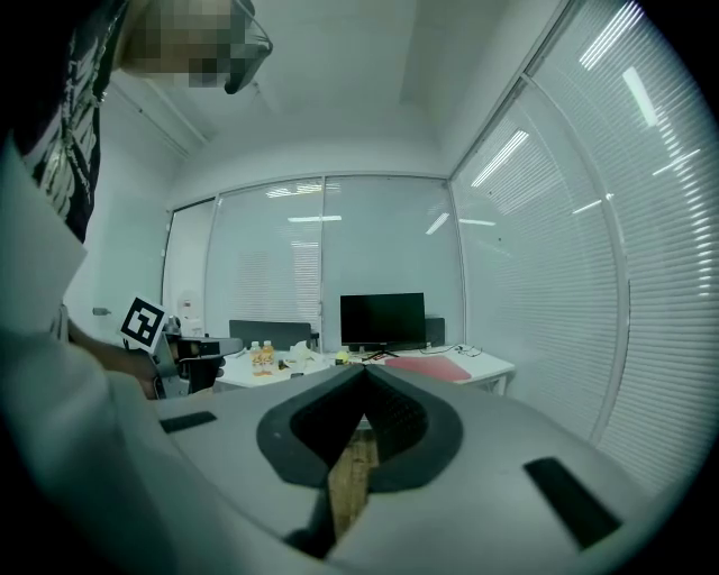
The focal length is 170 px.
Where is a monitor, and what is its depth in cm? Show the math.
Position in the image: (382, 318)
Edge pixels: (340, 324), (424, 321)
Size in the image = √((424 − 340)² + (324 − 321)²) = 84 px
Physical size ≈ 61.7 cm
Distance from the camera = focal length × physical size ÷ size in the image = 170 × 61.7 ÷ 84 = 124.9 cm
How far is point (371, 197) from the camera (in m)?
1.486
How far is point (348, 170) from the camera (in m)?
1.510
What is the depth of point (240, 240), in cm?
144.2
